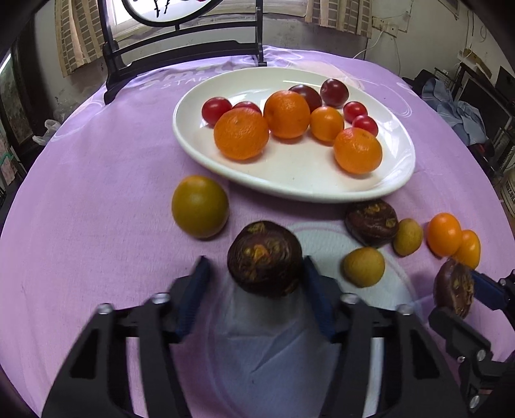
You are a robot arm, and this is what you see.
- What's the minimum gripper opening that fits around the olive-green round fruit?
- 0.039 m
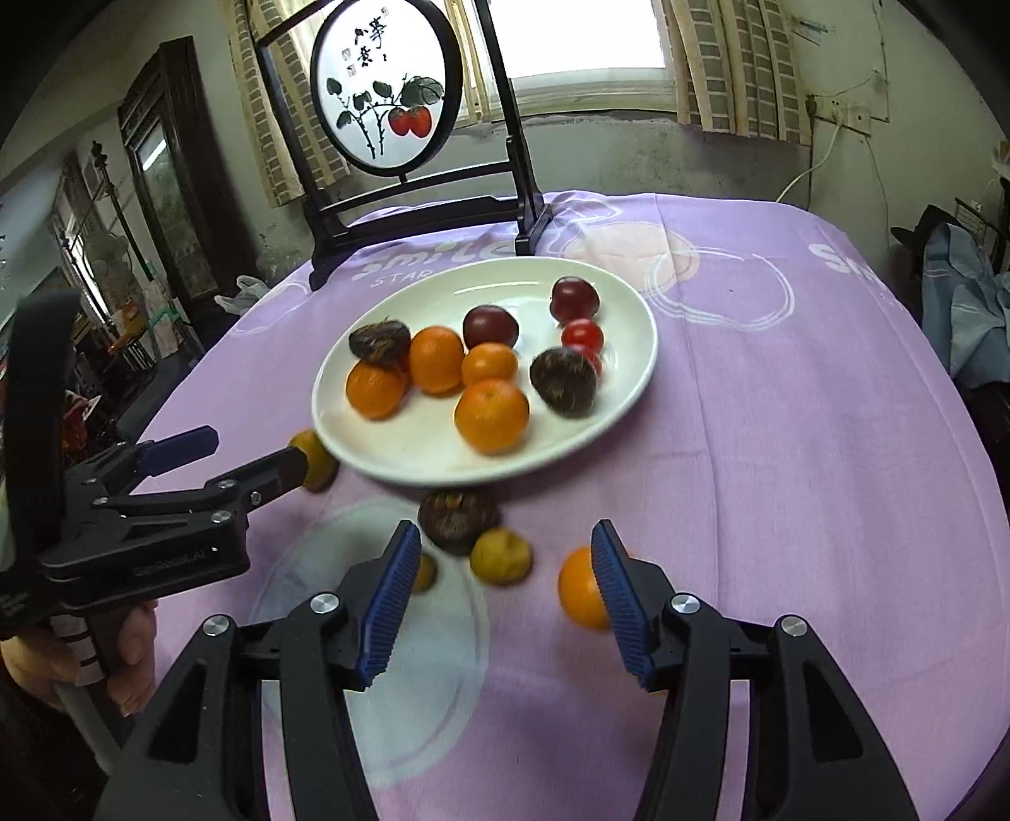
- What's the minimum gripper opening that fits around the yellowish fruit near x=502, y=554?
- 0.029 m
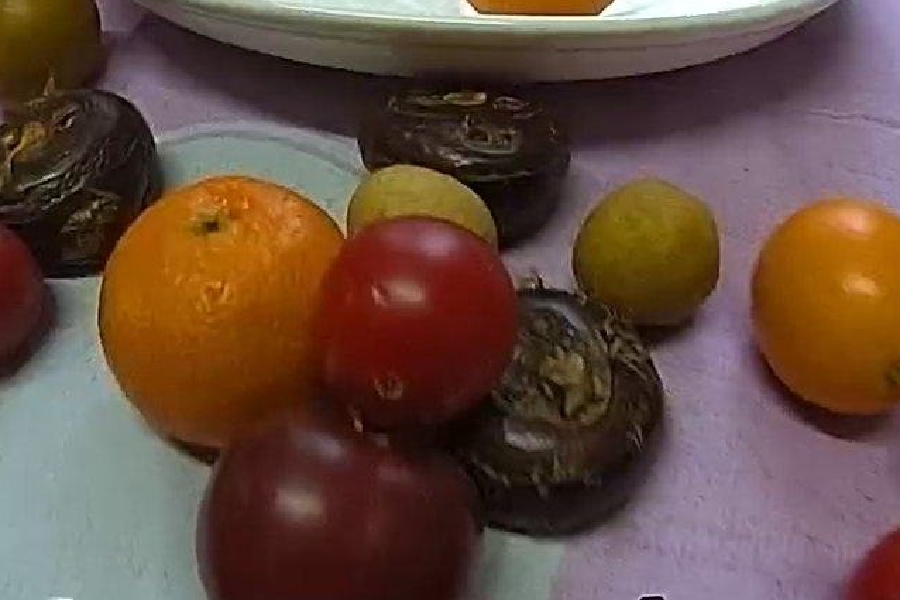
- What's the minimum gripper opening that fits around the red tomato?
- 0.027 m
